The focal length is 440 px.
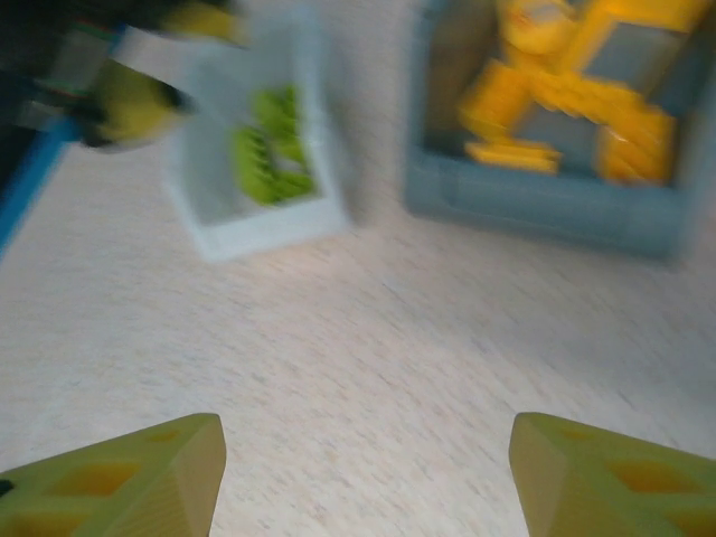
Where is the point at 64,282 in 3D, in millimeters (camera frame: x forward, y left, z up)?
(424, 289, -9)

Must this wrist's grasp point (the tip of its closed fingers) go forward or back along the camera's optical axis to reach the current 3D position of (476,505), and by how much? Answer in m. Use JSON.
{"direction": "forward", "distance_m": 0.145}

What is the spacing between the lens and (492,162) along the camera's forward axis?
0.276 m

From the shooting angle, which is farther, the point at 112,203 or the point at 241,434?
the point at 112,203

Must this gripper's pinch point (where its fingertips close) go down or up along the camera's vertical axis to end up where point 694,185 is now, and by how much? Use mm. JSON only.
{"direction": "up", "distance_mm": 74}

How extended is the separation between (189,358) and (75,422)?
115 mm

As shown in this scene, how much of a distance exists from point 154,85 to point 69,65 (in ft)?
0.232

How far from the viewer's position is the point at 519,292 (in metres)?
0.274

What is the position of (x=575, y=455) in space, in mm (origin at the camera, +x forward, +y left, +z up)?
(70, -35, -29)

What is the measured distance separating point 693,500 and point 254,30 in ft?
1.271

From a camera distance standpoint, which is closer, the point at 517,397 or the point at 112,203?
the point at 517,397

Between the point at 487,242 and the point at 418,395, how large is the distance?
0.363 feet

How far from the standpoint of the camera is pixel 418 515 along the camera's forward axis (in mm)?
245

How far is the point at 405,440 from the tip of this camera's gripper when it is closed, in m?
0.184

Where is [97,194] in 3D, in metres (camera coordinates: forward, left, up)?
(0.460, 0.278, 0.084)

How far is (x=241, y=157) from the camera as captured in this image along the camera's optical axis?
0.355m

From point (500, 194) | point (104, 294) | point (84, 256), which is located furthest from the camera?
point (84, 256)

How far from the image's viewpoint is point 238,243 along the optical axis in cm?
32.2

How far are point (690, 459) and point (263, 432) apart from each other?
267mm

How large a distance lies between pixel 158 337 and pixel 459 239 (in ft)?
0.827

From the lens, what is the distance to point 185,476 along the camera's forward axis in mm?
74

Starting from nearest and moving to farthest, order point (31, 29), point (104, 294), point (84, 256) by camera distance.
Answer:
point (31, 29)
point (104, 294)
point (84, 256)

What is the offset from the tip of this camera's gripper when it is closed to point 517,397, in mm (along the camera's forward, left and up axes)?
(158, -90, -37)

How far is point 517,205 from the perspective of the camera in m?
0.243

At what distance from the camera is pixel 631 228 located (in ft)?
0.716

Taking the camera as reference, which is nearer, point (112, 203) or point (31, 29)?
point (31, 29)

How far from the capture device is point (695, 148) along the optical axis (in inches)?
8.02
